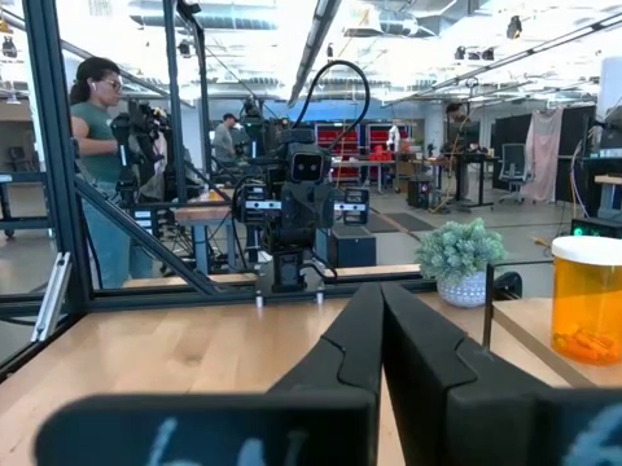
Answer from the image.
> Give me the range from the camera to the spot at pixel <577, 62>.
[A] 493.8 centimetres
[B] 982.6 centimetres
A
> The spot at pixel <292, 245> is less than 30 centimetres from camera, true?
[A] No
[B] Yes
A
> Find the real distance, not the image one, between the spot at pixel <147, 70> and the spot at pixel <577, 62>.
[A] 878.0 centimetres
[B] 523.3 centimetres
B
